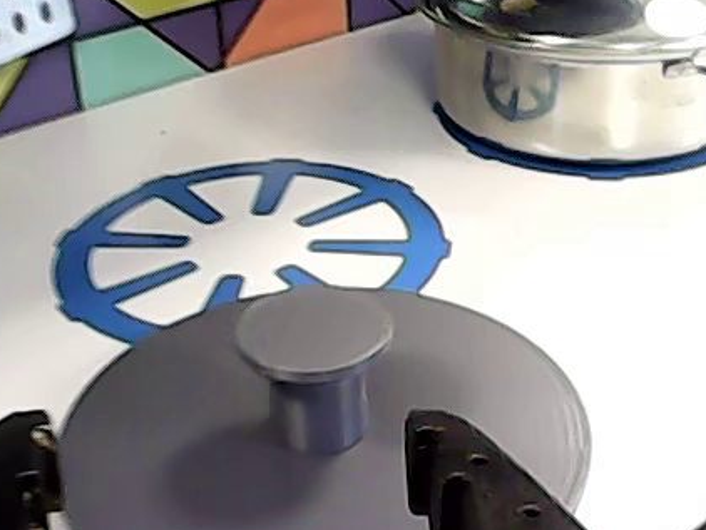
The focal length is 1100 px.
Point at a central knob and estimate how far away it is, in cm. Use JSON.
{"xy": [317, 365], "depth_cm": 17.9}
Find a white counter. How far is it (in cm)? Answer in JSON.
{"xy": [606, 266], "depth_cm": 25.3}
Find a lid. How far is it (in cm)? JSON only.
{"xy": [323, 457], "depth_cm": 19.0}
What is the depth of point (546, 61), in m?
0.285
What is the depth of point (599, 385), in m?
0.213
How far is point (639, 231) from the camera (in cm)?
26.8
